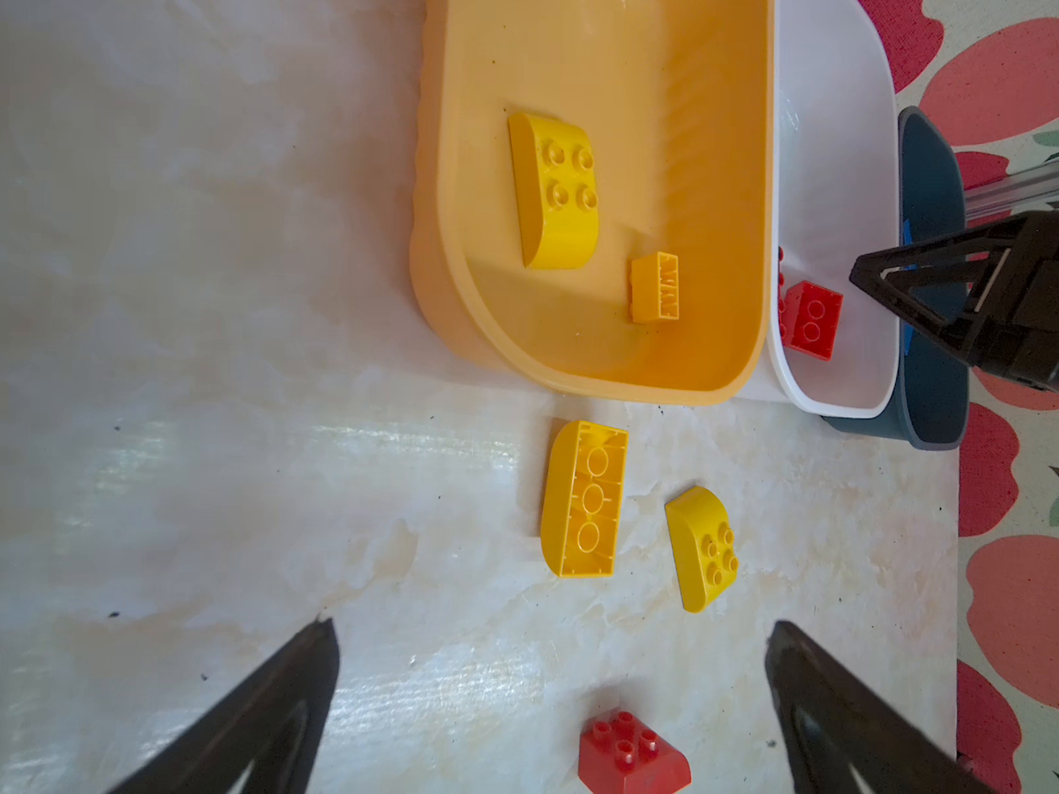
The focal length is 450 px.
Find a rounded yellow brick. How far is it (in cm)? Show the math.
Position in the image: (704, 546)
Opposite edges: (673, 553), (734, 542)
Apparent span = √((734 - 673)² + (553 - 542)²) = 62 px
Physical span ≈ 3.6 cm
Depth = focal length × physical span / apparent span = 450 × 3.6 / 62 = 26.1 cm
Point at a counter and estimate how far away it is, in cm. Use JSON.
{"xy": [200, 345], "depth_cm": 14.2}
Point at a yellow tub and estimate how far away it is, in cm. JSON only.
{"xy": [448, 206], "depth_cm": 12.0}
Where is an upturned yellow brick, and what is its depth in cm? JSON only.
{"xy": [585, 498], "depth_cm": 20.9}
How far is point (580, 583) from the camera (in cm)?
22.7
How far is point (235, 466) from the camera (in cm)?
14.6
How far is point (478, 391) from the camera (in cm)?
19.7
